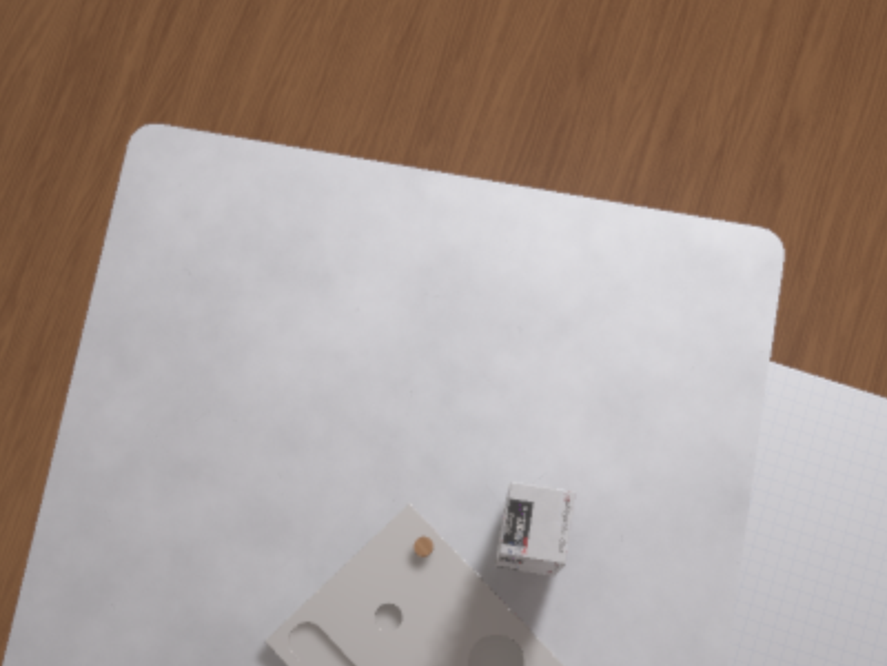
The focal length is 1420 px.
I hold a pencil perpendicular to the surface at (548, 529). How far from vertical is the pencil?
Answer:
about 0 degrees
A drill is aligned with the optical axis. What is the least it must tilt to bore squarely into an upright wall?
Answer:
about 77 degrees
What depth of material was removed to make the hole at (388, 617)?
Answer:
about 0.6 centimeters
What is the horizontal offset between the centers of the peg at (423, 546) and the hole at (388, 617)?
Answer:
about 4.6 centimeters
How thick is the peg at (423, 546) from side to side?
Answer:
about 1.2 centimeters
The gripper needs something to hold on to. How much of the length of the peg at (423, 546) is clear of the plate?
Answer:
about 0.7 centimeters
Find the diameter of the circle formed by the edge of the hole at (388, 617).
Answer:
about 1.7 centimeters
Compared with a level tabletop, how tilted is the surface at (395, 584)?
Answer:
about 0 degrees
